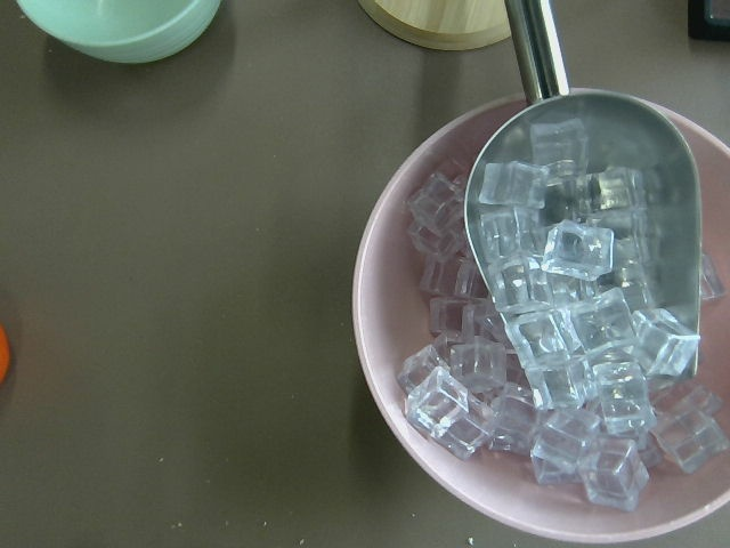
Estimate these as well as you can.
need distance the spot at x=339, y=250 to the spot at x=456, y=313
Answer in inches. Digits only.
4

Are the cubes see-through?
Yes, they are clear.

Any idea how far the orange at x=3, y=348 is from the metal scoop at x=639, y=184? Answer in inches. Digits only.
15

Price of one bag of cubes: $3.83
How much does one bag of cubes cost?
$3.83

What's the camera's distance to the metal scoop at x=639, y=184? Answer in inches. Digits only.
10

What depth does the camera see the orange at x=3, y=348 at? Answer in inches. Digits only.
13

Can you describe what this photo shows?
A pink bowl holding clear, ice-like cubes sits on a dark brownish-grey surface, with a metal scoop resting in it and holding some of the cubes. Parts of a mint green bowl, a light wooden object and a black object show along the top edge. A bit of something round and orange is visible at the left edge.

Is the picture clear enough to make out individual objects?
Yes, it is reasonably sharp, though a little dull and grainy.

